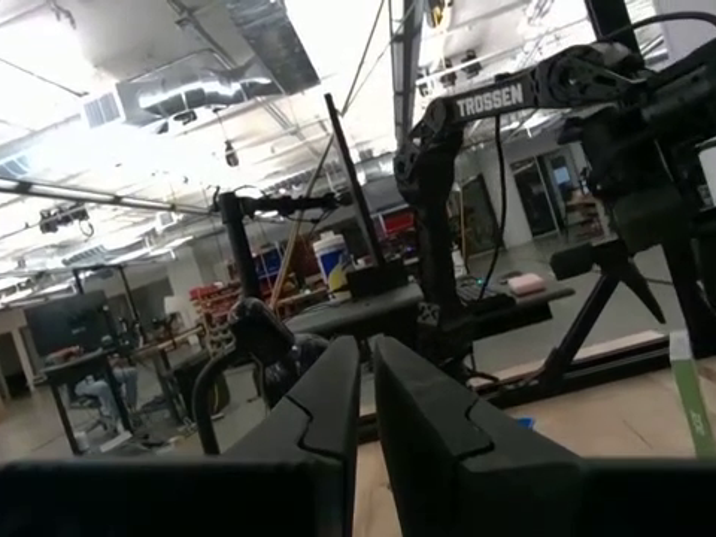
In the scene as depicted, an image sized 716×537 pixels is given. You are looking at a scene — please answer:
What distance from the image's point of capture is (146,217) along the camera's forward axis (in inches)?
192.57

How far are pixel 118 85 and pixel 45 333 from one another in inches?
81.34

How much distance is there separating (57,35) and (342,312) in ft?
9.991

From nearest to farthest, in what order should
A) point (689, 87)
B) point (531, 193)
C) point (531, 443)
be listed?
point (531, 443) → point (689, 87) → point (531, 193)

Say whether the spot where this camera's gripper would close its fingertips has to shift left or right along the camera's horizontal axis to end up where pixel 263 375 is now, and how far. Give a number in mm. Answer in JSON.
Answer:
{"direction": "left", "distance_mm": 128}

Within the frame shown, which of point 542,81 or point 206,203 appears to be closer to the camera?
point 542,81

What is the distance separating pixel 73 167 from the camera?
4.062m

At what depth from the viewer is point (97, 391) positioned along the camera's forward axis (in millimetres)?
3669

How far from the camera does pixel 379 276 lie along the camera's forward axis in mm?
1495

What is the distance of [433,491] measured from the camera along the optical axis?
0.067 m

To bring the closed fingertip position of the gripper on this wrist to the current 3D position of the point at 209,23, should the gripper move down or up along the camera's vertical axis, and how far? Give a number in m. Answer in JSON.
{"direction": "up", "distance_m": 1.735}

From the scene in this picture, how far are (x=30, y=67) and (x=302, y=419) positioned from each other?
405.4cm

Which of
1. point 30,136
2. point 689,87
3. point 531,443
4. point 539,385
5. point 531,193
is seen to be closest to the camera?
point 531,443

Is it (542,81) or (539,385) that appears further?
(539,385)

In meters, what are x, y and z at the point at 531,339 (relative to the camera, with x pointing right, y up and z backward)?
(0.409, -0.169, -1.177)

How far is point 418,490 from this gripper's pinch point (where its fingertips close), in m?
0.039

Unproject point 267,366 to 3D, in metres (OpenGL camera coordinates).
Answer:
(-0.116, -0.124, -0.606)

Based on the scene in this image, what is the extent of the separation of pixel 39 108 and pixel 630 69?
4148 millimetres

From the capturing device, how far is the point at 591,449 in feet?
1.858

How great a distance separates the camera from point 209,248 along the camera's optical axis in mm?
4924

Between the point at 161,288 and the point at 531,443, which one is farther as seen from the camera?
the point at 161,288

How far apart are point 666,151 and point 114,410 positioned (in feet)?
13.405

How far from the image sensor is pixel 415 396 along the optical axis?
0.077 m

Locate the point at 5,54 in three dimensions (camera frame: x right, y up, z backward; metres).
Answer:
(-2.310, 1.403, -2.980)

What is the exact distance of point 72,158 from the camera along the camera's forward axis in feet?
12.985

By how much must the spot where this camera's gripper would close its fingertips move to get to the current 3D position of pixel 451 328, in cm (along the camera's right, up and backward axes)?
(13.4, -6.9, -61.4)

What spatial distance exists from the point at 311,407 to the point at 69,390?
14.130 ft
